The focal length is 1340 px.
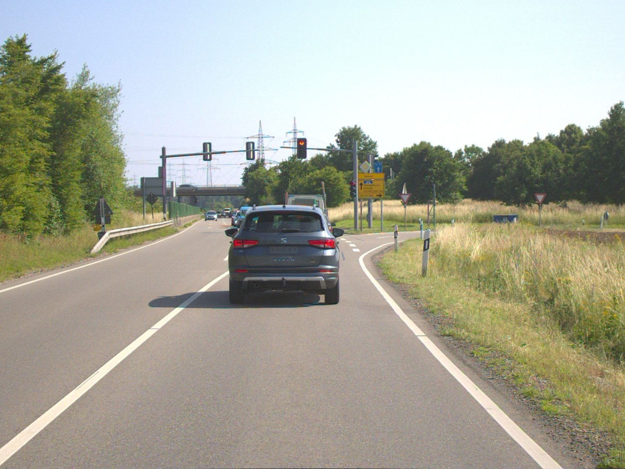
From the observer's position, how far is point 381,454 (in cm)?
835

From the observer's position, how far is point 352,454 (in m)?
8.38

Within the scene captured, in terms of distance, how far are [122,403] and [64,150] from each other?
4826cm

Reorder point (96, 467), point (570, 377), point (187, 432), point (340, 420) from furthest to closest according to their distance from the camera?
point (570, 377)
point (340, 420)
point (187, 432)
point (96, 467)

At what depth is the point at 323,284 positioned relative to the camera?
20704mm

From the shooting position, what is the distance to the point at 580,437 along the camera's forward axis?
358 inches

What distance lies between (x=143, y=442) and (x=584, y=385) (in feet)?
14.9

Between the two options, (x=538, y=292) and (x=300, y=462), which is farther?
(x=538, y=292)

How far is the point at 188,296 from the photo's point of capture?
23.2m

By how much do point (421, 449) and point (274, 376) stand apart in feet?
12.6

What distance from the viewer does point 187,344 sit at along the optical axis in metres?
15.4

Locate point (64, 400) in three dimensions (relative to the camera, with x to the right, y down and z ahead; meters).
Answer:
(-1.96, 1.31, 10.59)

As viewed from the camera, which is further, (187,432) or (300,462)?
(187,432)

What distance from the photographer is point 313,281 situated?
20.5m

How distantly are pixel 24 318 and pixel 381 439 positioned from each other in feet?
34.4

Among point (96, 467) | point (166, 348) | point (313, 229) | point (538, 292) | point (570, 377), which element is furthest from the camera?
point (538, 292)

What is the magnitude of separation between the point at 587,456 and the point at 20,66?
40.9m

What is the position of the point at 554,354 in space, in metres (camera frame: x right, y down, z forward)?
(2.54, 1.25, 14.08)

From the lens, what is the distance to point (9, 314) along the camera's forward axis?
1885cm

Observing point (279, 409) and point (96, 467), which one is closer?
point (96, 467)

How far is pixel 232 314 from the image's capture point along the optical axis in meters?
19.5

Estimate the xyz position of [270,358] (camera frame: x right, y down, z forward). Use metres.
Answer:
(-0.43, 1.27, 13.83)

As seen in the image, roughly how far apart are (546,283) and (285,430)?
13972 millimetres
